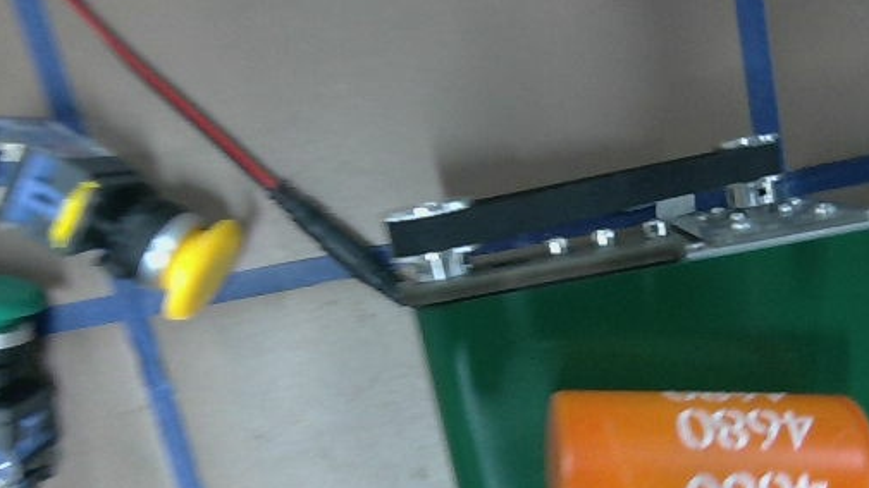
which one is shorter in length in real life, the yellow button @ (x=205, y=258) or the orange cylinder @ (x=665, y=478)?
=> the yellow button
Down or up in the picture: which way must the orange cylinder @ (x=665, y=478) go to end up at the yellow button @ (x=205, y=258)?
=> up
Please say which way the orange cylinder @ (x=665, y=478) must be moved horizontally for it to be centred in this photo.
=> left
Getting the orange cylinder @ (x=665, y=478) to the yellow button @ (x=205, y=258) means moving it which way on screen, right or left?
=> left
